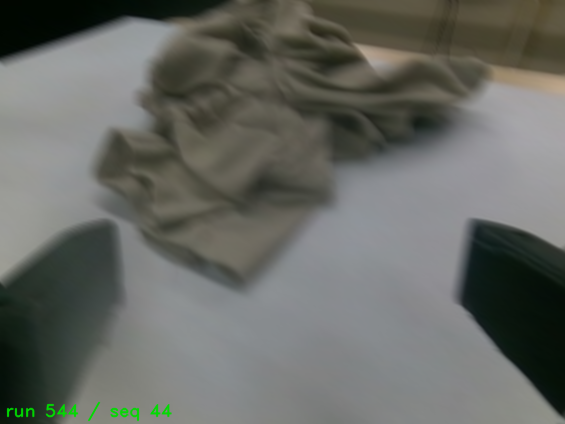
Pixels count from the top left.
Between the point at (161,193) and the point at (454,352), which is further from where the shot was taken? The point at (161,193).
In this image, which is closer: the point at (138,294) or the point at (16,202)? The point at (138,294).
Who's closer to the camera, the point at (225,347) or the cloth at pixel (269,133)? The point at (225,347).
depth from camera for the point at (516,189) About 24.2 centimetres.
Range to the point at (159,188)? About 21.5 centimetres.
